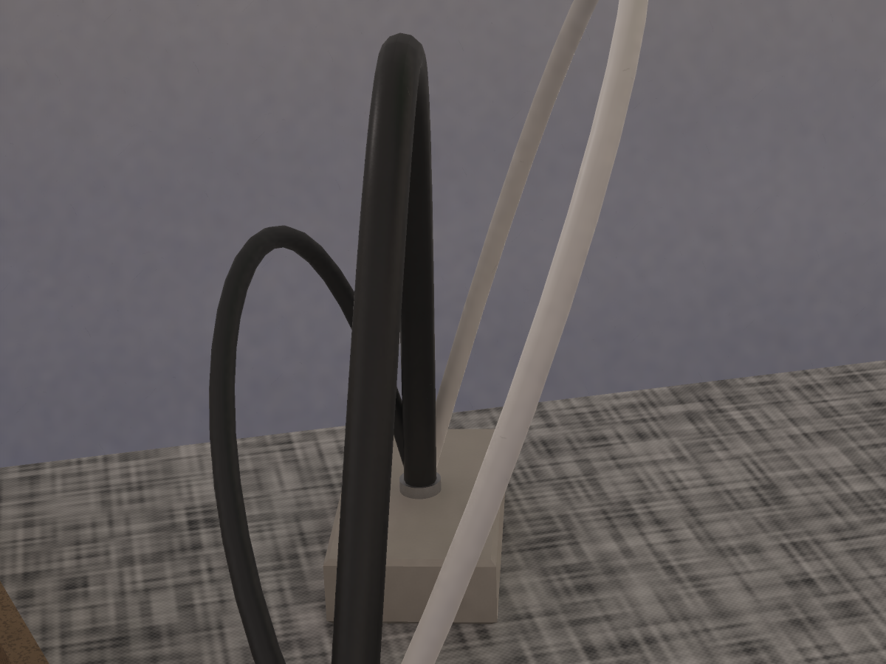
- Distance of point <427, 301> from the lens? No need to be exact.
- The depth is 64cm.
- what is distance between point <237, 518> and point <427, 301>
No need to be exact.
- Roughly 18cm.
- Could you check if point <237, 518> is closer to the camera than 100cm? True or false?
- True.
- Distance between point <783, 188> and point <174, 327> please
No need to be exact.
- approx 41cm
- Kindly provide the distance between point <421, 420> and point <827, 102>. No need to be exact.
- It's about 54cm.
